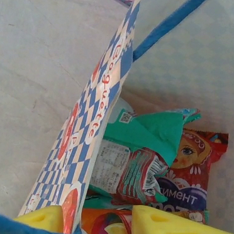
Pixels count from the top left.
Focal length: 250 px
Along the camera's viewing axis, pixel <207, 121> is 315mm out.
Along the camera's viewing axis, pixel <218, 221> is 293mm out.
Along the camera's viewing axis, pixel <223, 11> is 166mm out.
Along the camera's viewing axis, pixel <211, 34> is 187mm out.
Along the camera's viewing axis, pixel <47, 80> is 373mm out.
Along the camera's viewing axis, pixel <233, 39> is 184mm out.
